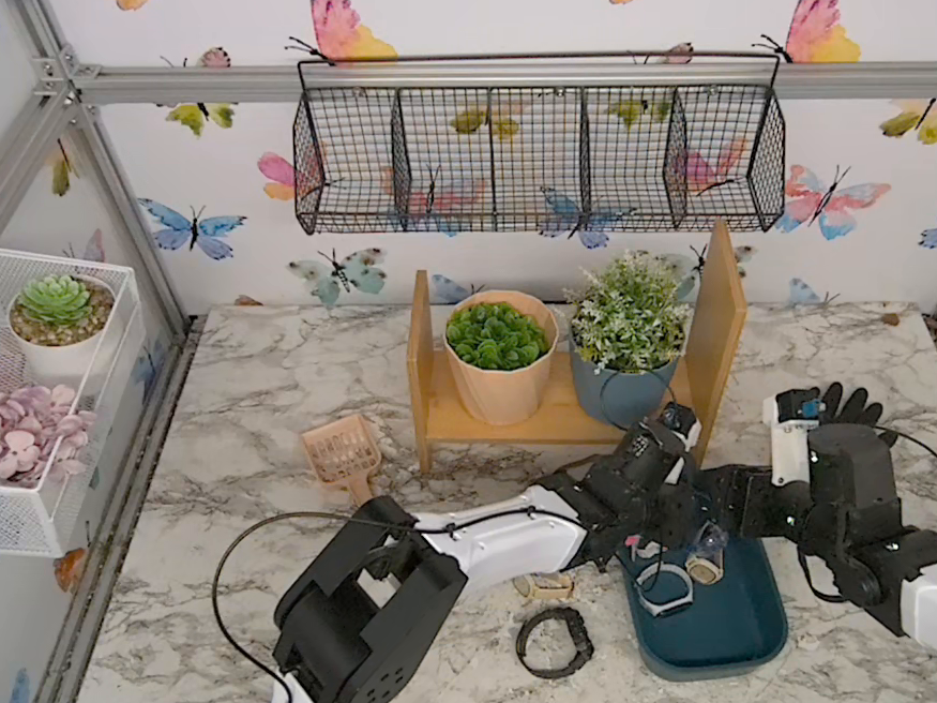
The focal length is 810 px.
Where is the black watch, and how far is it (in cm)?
(584, 653), 87.1 cm
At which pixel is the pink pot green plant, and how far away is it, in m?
(499, 344), 0.932 m
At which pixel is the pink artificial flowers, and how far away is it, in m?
(29, 433), 0.635 m
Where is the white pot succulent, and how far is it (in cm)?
(56, 323), 72.6 cm
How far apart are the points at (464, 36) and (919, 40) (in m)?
0.532
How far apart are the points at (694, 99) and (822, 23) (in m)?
0.167
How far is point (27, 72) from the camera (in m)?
0.910
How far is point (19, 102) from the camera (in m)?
0.907
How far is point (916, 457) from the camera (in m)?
1.074
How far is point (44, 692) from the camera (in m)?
0.928
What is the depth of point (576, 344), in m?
0.937
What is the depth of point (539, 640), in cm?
91.7
